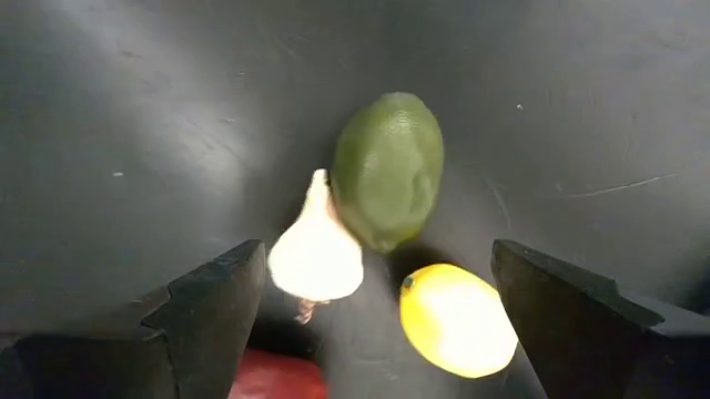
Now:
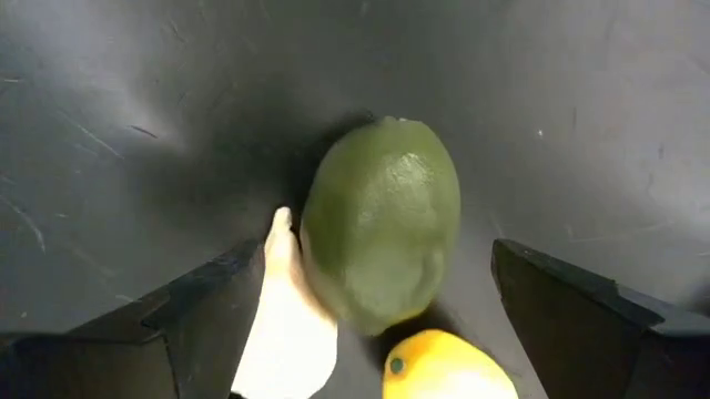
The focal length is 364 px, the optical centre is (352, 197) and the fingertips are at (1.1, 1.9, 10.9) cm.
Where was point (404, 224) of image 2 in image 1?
[399, 160]
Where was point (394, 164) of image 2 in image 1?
[389, 119]
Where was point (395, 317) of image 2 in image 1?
[399, 233]
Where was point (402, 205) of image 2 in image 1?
[396, 147]
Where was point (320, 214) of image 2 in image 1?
[341, 161]
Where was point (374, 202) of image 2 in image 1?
[377, 146]
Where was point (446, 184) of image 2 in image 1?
[430, 132]
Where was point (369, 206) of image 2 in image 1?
[373, 149]
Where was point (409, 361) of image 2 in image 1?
[418, 279]
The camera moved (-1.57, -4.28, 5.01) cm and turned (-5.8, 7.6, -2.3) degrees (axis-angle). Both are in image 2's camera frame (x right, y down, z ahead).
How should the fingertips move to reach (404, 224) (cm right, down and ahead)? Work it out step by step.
In image 1: (399, 160)
Lens distortion: small
With the camera's turn undone = (399, 160) rotated by (5.8, -7.6, 2.3) degrees = (353, 124)
Shift in y = 124 - 224 = -100 px
Pixels from centre = 124 - 197 = -73 px
Depth = (focal length · move down - pixels from centre · move ahead) / shift = (364 · (-4.28) - (-73) · 5.01) / (-100) = (-1557.92 - (-365.73)) / (-100) = -1192.19 / (-100) = 11.9 cm
Right of the camera = (x - centre x) · depth / focal length = (404 - 352) · 11.9 / 364 = 1.7 cm
Down from the camera = (y - centre y) · depth / focal length = (224 - 197) · 11.9 / 364 = 0.9 cm
Offset = (right, down, depth) - fingertips = (1.7, 0.9, 11.9) - (1.1, 1.9, 10.9) = (0.6, -1.0, 1.0) cm
Between the fingers? maybe
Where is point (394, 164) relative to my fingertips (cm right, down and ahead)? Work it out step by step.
In image 1: (389, 119)
Lens distortion: small
With the camera's turn undone = (389, 119) rotated by (5.8, -7.6, 2.3) degrees = (345, 81)
Shift in y = 81 - 164 = -83 px
Pixels from centre = 81 - 197 = -116 px
Depth = (focal length · move down - pixels from centre · move ahead) / shift = (364 · (-4.28) - (-116) · 5.01) / (-83) = (-1557.92 - (-581.16)) / (-83) = -976.76 / (-83) = 11.8 cm
Right of the camera = (x - centre x) · depth / focal length = (394 - 352) · 11.8 / 364 = 1.4 cm
Down from the camera = (y - centre y) · depth / focal length = (164 - 197) · 11.8 / 364 = -1.1 cm
Offset = (right, down, depth) - fingertips = (1.4, -1.1, 11.8) - (1.1, 1.9, 10.9) = (0.3, -3.0, 0.9) cm
Between the fingers? no
